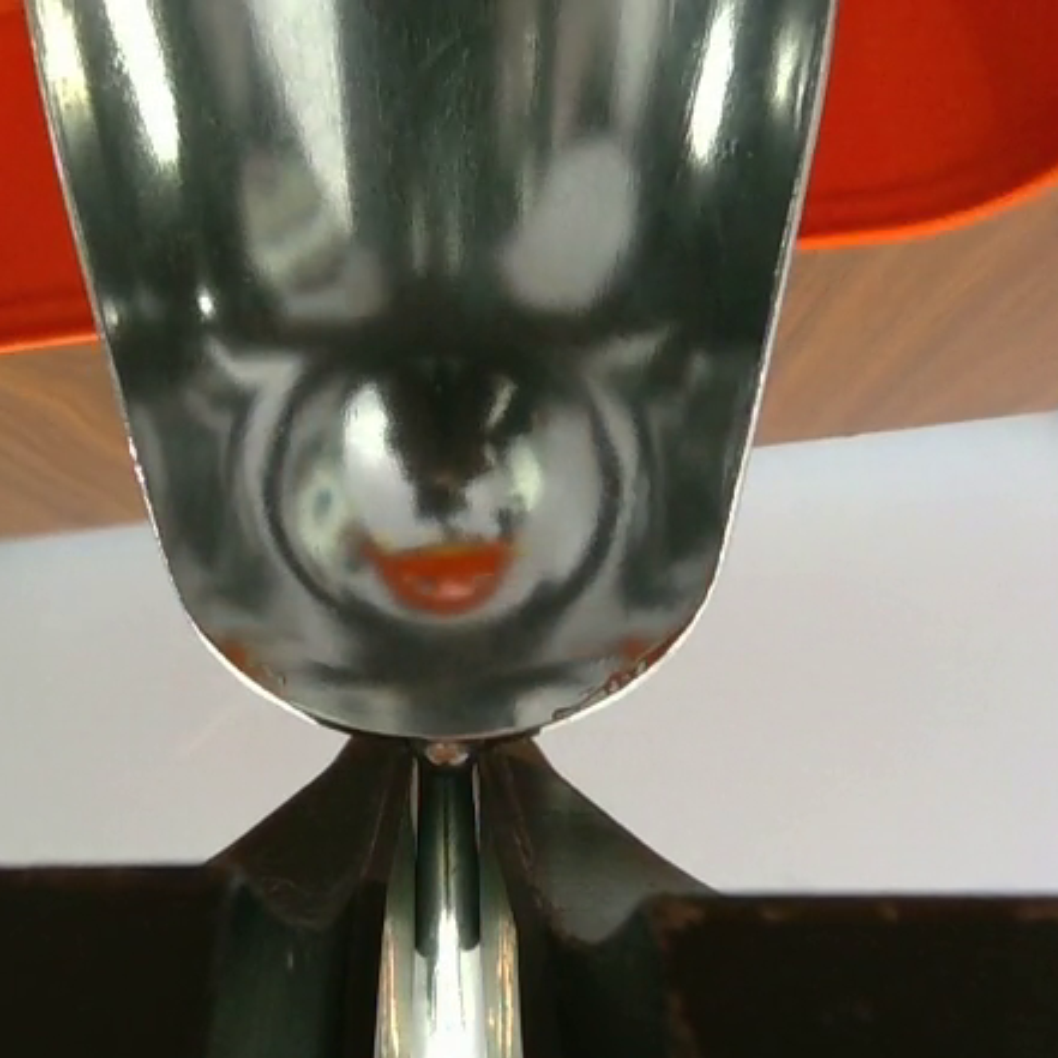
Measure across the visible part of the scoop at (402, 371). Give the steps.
True span ≈ 6.0 cm
Opposite edges: (113, 371), (761, 371)
Apparent span = 761 - 113 = 648 px
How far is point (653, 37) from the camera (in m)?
0.070
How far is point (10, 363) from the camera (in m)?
0.264
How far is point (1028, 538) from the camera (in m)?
0.517
